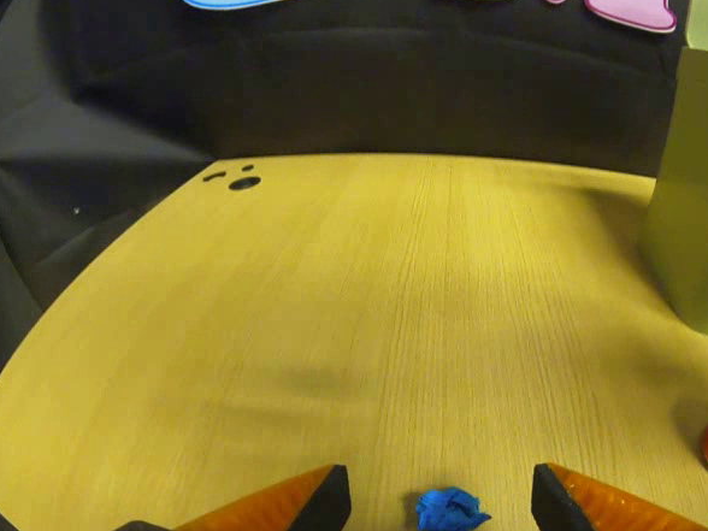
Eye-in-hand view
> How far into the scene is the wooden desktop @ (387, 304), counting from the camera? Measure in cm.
34.7 cm
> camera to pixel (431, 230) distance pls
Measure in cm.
43.2 cm
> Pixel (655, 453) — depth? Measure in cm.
17.7 cm
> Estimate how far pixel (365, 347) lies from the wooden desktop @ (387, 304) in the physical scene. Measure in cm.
5.8 cm
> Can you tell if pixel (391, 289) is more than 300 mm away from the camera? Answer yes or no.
Yes
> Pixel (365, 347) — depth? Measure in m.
0.306 m
